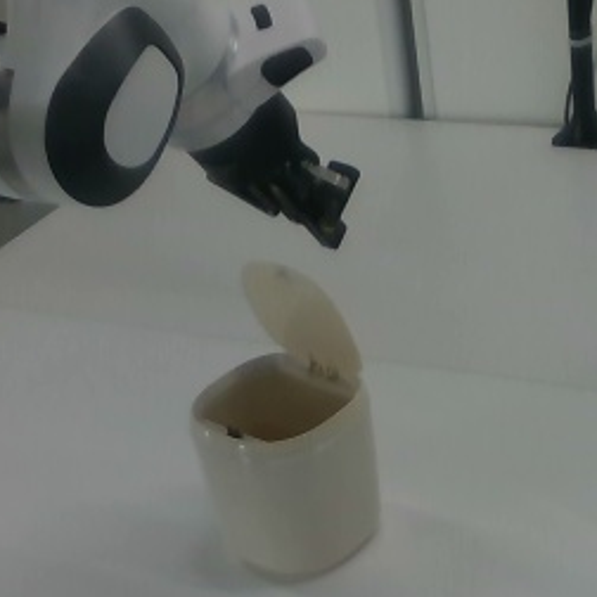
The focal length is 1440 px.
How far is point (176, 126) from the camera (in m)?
0.903
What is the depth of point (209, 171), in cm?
96.8
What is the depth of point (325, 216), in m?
1.027
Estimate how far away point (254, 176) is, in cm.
96.2
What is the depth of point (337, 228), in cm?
106.8
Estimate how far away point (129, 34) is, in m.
0.804
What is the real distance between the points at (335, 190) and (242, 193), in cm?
9.6
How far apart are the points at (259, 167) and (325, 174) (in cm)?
5.2
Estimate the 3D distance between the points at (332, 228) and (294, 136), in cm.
11.0
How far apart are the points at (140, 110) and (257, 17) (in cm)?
13.3
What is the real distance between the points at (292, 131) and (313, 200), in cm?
9.2
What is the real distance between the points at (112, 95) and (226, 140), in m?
0.152
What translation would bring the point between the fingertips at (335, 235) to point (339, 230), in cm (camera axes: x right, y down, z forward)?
0.4, -0.1, -1.7
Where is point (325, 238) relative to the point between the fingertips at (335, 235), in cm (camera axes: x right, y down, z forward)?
-0.6, 0.5, -2.0
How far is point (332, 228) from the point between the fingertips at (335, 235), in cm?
2.9
